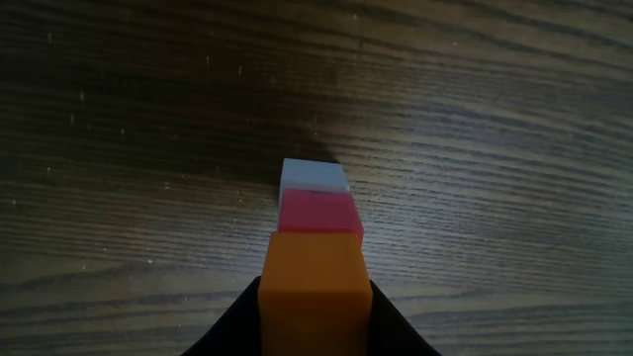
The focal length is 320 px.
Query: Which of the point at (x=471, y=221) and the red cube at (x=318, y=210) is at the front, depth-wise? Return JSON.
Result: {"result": "red cube at (x=318, y=210)"}
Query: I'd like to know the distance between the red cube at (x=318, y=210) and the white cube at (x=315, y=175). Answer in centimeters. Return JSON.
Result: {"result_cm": 2.2}
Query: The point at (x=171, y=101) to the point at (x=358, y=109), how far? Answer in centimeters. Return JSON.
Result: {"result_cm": 7.8}
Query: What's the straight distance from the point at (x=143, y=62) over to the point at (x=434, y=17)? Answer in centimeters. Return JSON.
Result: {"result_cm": 11.6}
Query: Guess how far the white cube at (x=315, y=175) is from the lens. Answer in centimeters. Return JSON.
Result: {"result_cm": 13.3}
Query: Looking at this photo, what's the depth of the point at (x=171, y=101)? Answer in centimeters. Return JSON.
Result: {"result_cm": 13.1}
